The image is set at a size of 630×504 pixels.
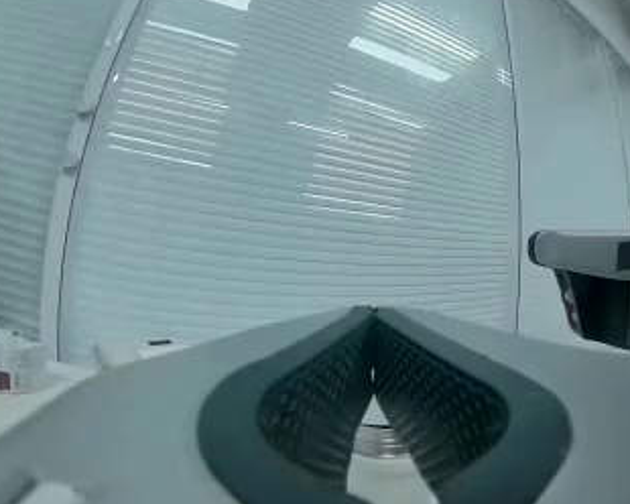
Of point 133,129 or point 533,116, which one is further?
point 533,116

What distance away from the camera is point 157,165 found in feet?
1.713

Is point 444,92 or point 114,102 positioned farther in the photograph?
point 444,92

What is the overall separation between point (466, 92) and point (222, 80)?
659 millimetres

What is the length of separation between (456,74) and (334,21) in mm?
388

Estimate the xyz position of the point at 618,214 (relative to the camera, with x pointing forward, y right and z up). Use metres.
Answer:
(1.089, 1.487, 0.085)

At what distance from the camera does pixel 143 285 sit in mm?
542

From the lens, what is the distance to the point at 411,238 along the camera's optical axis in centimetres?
69.4

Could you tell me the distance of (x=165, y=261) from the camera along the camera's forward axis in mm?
550

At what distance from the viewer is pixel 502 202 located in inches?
30.79

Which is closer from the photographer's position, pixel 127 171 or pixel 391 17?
pixel 127 171

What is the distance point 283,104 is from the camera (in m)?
0.577

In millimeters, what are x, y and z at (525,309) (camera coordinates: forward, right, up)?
(839, 633, -213)

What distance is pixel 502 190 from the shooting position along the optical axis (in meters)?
0.780

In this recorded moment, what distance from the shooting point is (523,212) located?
0.813m

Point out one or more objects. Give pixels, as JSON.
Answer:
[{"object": "cup", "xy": [383, 462]}]

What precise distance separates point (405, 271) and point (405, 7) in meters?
0.717

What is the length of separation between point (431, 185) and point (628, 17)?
10.160ft
